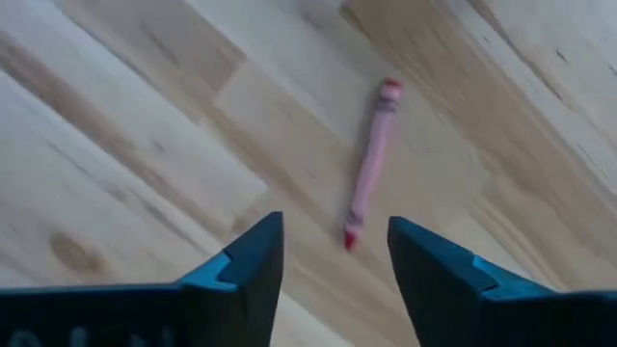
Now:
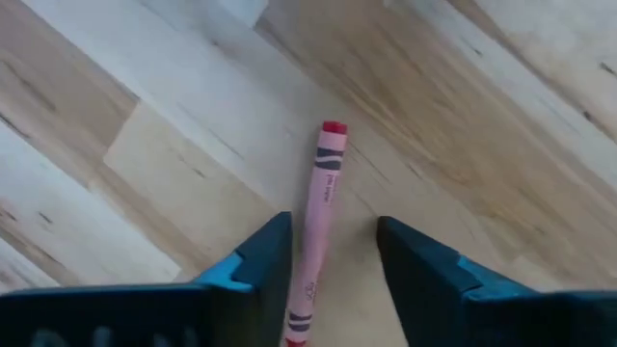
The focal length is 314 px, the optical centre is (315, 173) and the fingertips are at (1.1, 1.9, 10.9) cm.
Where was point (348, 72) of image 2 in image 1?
[400, 47]
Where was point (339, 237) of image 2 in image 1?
[388, 160]
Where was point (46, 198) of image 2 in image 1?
[161, 131]
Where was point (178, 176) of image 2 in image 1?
[272, 116]
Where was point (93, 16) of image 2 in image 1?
out of view
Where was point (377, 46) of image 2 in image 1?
[421, 29]
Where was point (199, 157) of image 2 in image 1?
[288, 101]
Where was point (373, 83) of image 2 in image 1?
[416, 54]
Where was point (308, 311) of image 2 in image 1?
[362, 210]
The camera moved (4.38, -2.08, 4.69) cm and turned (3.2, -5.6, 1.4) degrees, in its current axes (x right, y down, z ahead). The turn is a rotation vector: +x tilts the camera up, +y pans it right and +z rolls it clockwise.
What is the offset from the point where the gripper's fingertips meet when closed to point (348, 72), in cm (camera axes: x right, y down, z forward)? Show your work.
Match in image 1: (400, 47)
Lens distortion: small
Corrected for the turn = (400, 47) rotated by (-3.2, 5.6, -1.4) degrees = (429, 61)
Shift in x = 429 − 348 = 81 px
Pixels from centre = 429 − 315 = 114 px
Depth = (focal length × move right − pixels from centre × move ahead) ÷ shift = (314 × 4.38 − 114 × 4.69) ÷ 81 = (1375.32 − 534.66) ÷ 81 = 840.66 ÷ 81 = 10.4 cm
Right of the camera = (x − centre x) × depth ÷ focal length = (348 − 315) × 10.4 ÷ 314 = 1.1 cm
Down from the camera = (y − centre y) × depth ÷ focal length = (72 − 173) × 10.4 ÷ 314 = -3.3 cm
From the fingertips = (right, down, depth) − fingertips = (1.1, -3.3, 10.4) − (1.1, 1.9, 10.9) = (0.0, -5.2, -0.5) cm
Would closing now pinch that exact spot? no
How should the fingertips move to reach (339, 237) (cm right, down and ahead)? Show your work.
Match in image 1: (388, 160)
Lens distortion: small
Corrected for the turn = (388, 160) rotated by (-3.2, 5.6, -1.4) degrees = (421, 175)
Shift in x = 421 − 339 = 82 px
Pixels from centre = 421 − 315 = 106 px
Depth = (focal length × move right − pixels from centre × move ahead) ÷ shift = (314 × 4.38 − 106 × 4.69) ÷ 82 = (1375.32 − 497.14) ÷ 82 = 878.18 ÷ 82 = 10.7 cm
Right of the camera = (x − centre x) × depth ÷ focal length = (339 − 315) × 10.7 ÷ 314 = 0.8 cm
Down from the camera = (y − centre y) × depth ÷ focal length = (237 − 173) × 10.7 ÷ 314 = 2.2 cm
From the fingertips = (right, down, depth) − fingertips = (0.8, 2.2, 10.7) − (1.1, 1.9, 10.9) = (-0.3, 0.3, -0.2) cm
Would closing now pinch that exact spot? yes
